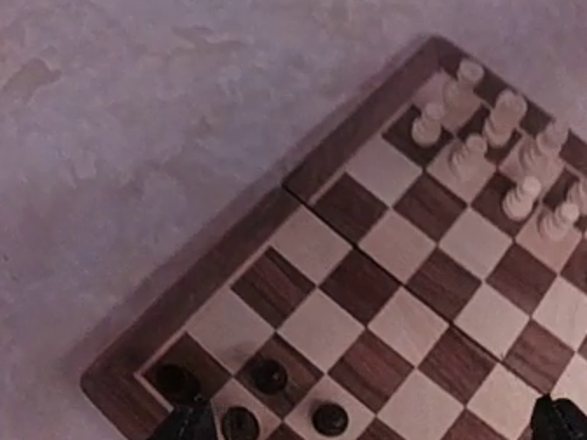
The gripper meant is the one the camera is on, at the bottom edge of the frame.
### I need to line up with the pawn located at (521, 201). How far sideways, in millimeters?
right by 83 mm

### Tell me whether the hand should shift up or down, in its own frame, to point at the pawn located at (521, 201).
down

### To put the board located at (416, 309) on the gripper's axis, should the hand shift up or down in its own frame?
down

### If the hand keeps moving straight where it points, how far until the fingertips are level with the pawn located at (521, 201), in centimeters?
around 20.6 cm

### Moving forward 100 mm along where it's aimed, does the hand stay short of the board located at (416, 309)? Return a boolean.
true

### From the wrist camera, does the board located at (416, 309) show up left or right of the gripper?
right

